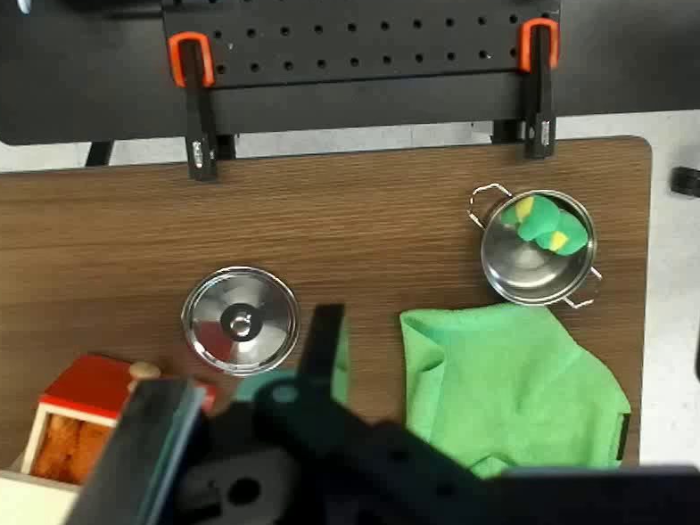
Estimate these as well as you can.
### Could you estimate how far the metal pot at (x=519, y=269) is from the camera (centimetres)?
approximately 52.7 cm

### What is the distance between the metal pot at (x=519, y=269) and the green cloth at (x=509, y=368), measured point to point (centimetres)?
approximately 9.1 cm

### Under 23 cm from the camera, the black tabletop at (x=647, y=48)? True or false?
false

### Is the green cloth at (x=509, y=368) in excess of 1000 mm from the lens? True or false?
false

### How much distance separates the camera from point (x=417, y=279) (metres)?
approximately 0.547 m

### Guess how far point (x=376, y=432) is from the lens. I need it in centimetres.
approximately 9.6 cm

